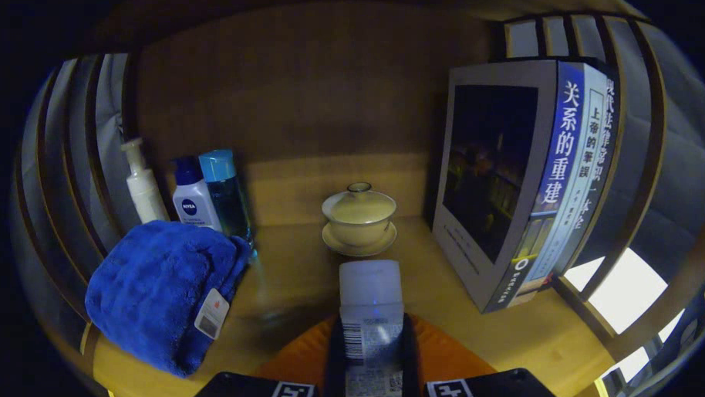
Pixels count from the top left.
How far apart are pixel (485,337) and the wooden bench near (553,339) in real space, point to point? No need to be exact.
0.08 m

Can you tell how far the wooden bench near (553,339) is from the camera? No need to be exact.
0.15 m

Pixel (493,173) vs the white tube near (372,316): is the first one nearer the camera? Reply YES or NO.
NO

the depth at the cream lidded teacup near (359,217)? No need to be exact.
0.28 m

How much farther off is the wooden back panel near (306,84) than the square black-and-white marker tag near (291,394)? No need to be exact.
0.24 m

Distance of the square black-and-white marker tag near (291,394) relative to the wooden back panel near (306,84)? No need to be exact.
0.34 m

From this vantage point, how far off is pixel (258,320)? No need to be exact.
0.22 m

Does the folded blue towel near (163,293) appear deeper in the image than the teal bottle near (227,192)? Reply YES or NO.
NO

